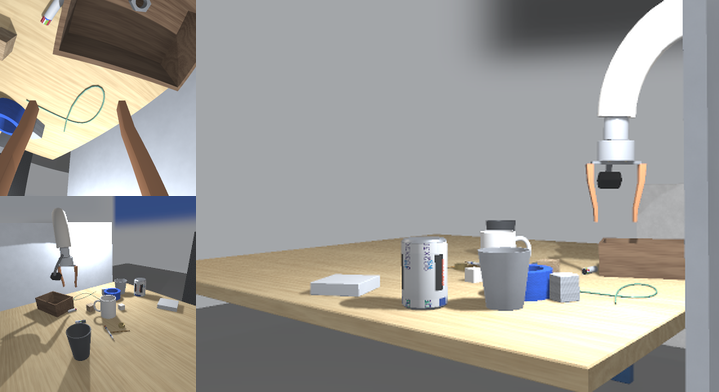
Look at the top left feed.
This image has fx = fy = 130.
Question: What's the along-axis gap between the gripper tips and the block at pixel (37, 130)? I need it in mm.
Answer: roughly 89 mm

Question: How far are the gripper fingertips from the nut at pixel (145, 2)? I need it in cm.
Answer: roughly 16.2 cm

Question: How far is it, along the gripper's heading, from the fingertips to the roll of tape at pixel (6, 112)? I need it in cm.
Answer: roughly 8.2 cm

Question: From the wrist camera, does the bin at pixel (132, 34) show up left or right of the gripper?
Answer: right

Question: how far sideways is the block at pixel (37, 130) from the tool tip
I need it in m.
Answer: left: 0.121 m

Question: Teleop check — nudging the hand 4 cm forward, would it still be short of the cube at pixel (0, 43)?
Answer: yes

